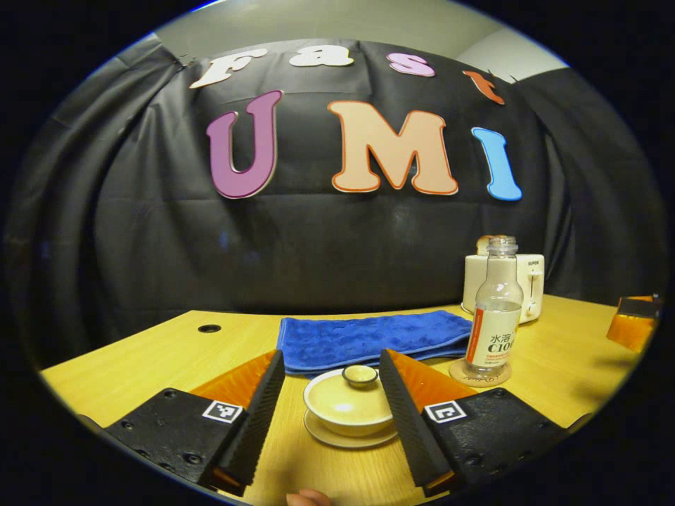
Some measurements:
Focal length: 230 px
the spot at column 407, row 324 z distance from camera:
34.8 centimetres.
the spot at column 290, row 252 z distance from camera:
53.0 centimetres.
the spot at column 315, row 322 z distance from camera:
38.1 centimetres.
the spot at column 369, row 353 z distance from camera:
25.5 centimetres.
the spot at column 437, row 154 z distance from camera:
51.0 centimetres.
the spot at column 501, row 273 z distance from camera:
20.4 centimetres.
